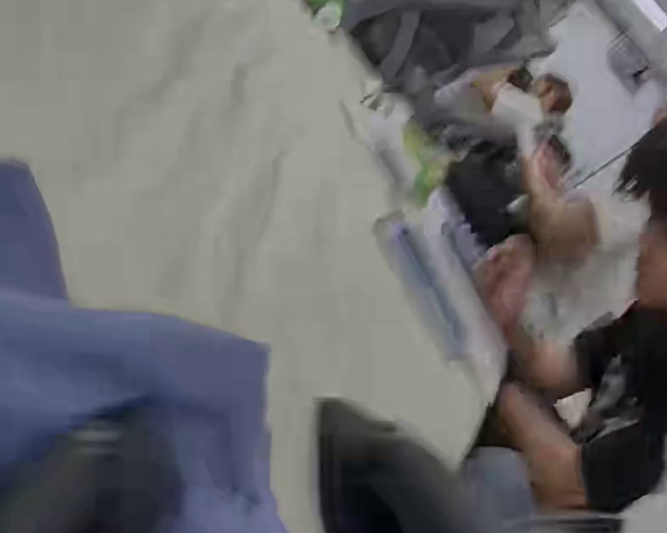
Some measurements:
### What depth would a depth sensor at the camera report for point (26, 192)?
Approximately 15.3 cm.

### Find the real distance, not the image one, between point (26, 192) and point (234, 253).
It's about 12.3 cm.

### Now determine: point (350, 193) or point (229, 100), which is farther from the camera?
The more distant is point (350, 193).

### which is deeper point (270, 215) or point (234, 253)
Point (270, 215), by depth.

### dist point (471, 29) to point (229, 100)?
roughly 102.2 cm

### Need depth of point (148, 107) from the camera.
Somewhere near 25.0 cm.

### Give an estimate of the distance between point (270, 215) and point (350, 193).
Roughly 16.2 cm.

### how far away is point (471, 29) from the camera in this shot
I'd say 112.9 cm.

